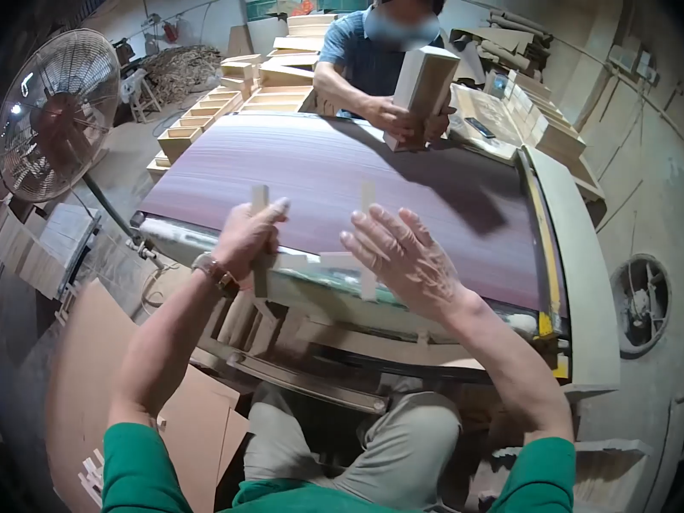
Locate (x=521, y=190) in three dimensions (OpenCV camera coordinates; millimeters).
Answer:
(489, -184, 581)

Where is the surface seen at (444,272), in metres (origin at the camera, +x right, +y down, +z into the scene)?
(0.119, 0.018, 0.289)

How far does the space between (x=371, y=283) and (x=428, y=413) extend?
7.72 inches

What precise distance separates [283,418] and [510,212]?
752 millimetres

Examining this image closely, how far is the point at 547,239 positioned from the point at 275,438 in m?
0.759

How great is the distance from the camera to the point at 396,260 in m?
0.282

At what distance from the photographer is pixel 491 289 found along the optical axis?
43.6cm

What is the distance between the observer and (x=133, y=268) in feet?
3.970

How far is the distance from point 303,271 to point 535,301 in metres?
0.459

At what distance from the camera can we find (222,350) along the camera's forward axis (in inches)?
28.86

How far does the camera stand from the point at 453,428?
284 millimetres

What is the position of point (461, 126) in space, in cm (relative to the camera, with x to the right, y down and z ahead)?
(53.8, -59.0, 99.4)

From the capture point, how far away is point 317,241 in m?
0.505

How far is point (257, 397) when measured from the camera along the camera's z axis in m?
0.627

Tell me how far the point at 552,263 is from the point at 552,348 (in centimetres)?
17.6

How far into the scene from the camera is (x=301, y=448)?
0.484m

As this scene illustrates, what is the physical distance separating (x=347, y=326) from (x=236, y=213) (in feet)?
1.213

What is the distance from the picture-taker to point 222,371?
97.9 centimetres
